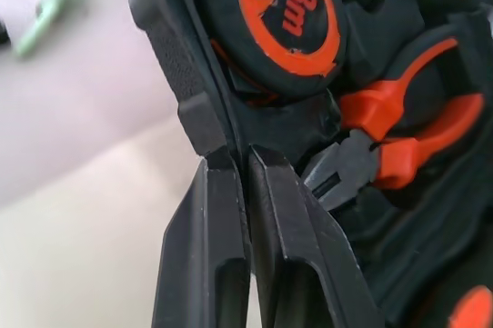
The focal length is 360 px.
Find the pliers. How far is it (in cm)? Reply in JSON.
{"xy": [367, 157], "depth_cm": 13.1}
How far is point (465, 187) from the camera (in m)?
0.157
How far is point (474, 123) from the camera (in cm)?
16.0
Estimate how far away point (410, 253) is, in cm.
14.0
